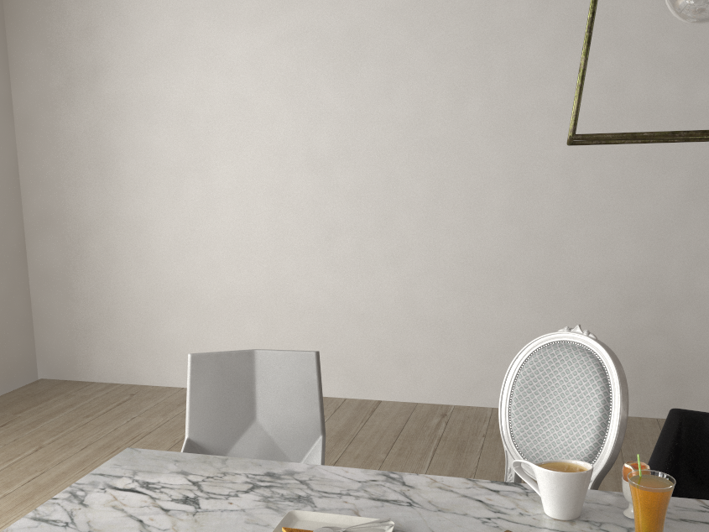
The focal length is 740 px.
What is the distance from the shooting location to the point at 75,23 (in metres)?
4.14

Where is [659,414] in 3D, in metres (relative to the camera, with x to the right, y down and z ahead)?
(1.47, 0.72, 3.60)

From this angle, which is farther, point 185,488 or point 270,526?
point 185,488

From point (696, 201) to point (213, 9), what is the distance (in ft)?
8.45

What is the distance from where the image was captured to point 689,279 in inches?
137

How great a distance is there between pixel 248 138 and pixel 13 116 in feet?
4.83

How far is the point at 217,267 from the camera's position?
411 cm

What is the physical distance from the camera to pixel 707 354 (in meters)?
3.50

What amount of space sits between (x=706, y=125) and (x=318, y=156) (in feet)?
6.02

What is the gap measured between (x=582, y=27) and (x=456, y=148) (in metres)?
0.79

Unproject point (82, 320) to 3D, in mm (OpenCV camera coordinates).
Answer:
(-1613, 321, 4390)

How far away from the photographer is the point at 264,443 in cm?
207

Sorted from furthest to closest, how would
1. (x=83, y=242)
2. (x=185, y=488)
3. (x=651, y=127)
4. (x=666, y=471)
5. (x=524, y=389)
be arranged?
(x=83, y=242) > (x=651, y=127) > (x=524, y=389) > (x=666, y=471) > (x=185, y=488)

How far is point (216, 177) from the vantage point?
159 inches

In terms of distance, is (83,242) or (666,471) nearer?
(666,471)

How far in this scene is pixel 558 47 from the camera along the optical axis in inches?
138

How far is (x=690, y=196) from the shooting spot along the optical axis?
3.44m

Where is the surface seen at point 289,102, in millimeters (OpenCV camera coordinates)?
(-335, -844, 3875)

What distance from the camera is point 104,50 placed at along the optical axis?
162 inches

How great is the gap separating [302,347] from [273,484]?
249cm

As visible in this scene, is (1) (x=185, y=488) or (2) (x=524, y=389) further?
(2) (x=524, y=389)

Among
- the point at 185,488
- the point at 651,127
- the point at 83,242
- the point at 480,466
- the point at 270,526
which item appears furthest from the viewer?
the point at 83,242

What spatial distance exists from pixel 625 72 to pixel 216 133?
2062mm
